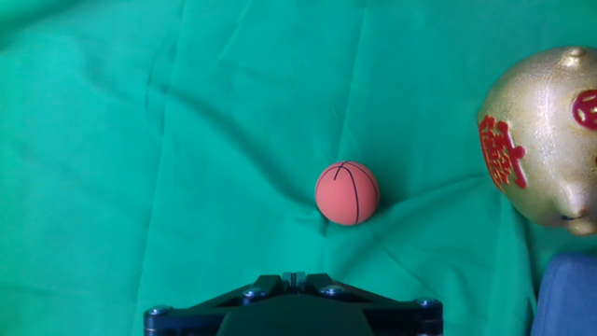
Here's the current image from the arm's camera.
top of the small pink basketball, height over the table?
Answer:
2.0 inches
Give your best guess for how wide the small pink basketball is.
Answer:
2.3 inches
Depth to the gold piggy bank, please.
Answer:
12.8 inches
